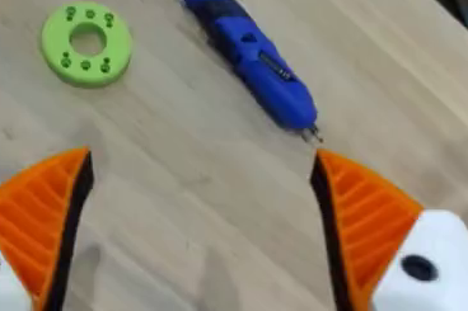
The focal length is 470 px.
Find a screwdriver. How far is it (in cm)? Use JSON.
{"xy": [239, 39], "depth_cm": 49.7}
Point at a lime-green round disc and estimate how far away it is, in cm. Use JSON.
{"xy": [80, 18], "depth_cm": 47.4}
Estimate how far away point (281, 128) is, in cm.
52.9
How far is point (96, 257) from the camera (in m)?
0.44
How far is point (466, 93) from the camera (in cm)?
62.0
